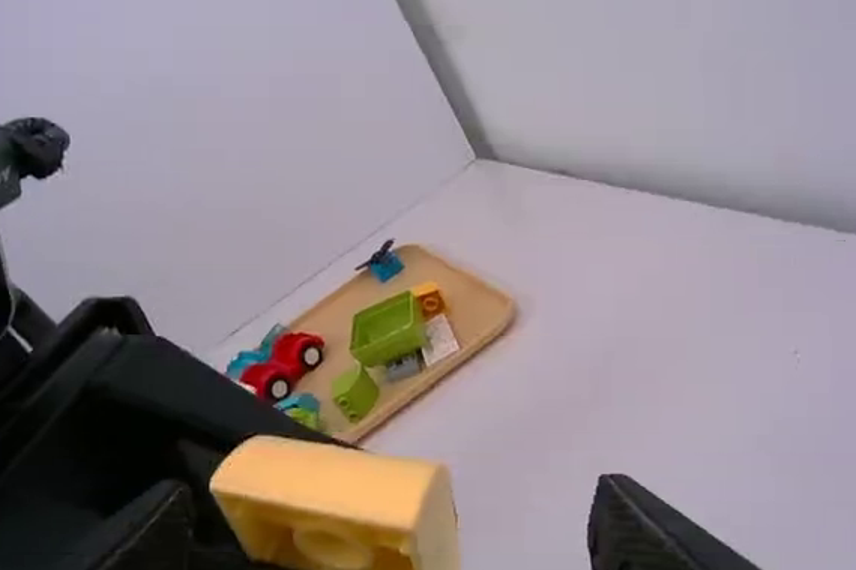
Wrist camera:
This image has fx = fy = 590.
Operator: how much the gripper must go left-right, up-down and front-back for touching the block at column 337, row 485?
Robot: 0.8 cm to the left / 1.0 cm up / 0.5 cm back
